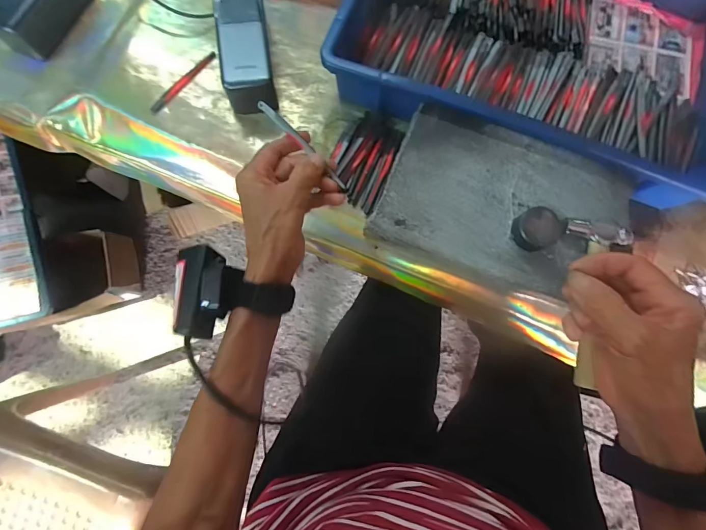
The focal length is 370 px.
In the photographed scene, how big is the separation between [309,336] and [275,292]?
0.641 metres

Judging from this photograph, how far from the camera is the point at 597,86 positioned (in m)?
0.397

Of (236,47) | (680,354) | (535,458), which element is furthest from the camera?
(535,458)

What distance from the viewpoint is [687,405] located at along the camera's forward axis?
223 mm

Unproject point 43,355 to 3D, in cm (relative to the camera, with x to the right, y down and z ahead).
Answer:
(-73.6, 21.6, 87.2)

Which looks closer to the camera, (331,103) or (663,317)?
(663,317)

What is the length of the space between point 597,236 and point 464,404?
0.259m

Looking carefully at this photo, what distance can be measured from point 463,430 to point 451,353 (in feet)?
1.529

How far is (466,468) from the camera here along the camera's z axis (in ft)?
1.458

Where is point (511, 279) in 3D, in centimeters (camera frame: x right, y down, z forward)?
(14.8, 1.3, 34.4)

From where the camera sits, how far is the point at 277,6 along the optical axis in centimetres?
45.3

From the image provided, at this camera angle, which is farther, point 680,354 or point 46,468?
point 46,468

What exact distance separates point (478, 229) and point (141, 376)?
84.2 cm

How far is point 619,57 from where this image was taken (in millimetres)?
447

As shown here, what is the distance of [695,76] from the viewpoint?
444 millimetres

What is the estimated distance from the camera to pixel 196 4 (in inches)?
17.84

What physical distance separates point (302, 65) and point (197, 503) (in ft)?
1.463

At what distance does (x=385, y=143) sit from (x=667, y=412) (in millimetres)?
339

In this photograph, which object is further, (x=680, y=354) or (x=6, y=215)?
(x=6, y=215)

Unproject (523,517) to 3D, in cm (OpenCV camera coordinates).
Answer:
(14.4, 21.3, 31.1)

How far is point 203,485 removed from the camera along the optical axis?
0.252m

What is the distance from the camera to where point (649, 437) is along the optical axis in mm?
234

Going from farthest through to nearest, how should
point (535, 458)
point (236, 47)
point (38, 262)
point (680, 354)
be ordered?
point (38, 262) > point (535, 458) > point (236, 47) > point (680, 354)
